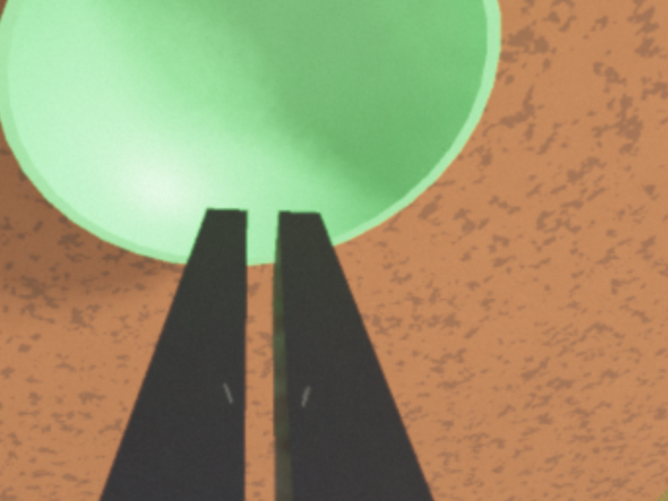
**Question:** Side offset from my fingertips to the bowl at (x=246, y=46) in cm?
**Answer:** Left: 0.3 cm.

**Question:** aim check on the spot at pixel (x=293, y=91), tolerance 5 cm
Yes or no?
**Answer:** Yes.

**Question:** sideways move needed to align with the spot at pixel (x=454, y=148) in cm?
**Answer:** Right: 5.1 cm.

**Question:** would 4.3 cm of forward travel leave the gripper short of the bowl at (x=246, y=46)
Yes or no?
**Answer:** Yes.

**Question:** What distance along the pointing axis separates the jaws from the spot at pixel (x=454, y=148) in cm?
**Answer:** 7.2 cm.

